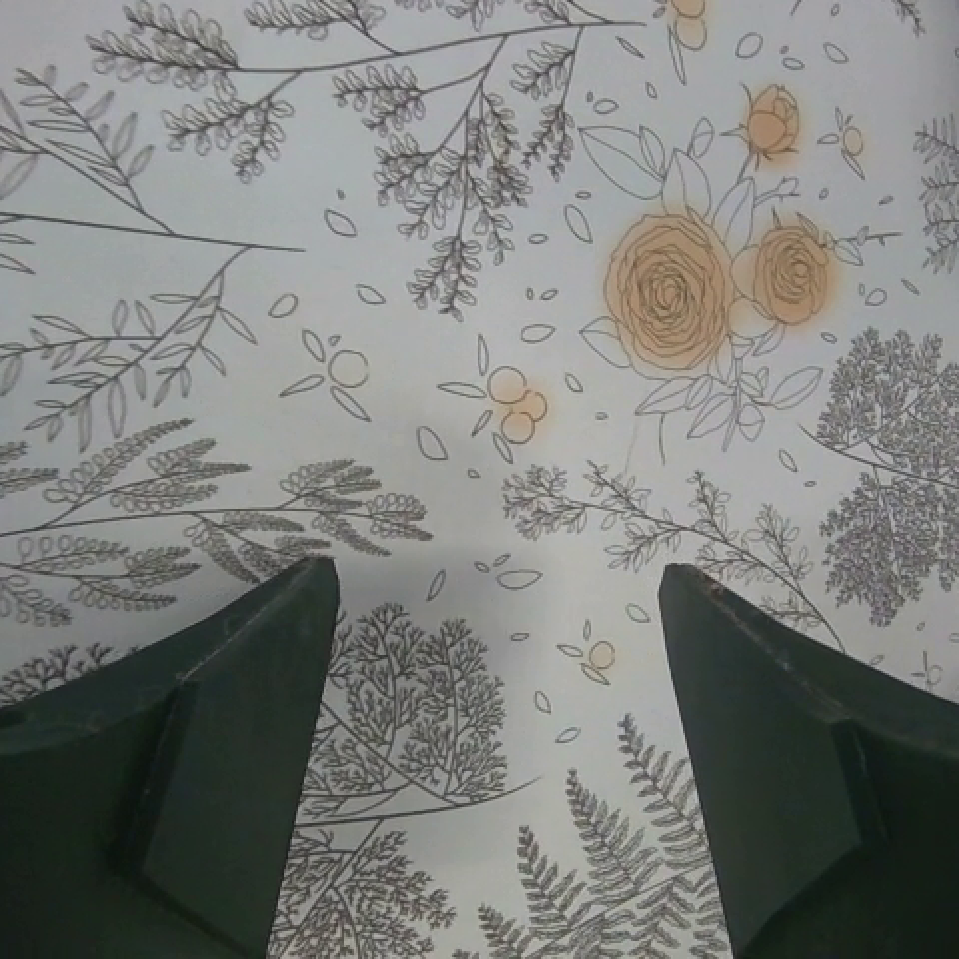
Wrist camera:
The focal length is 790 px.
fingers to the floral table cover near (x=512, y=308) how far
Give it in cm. 6.5
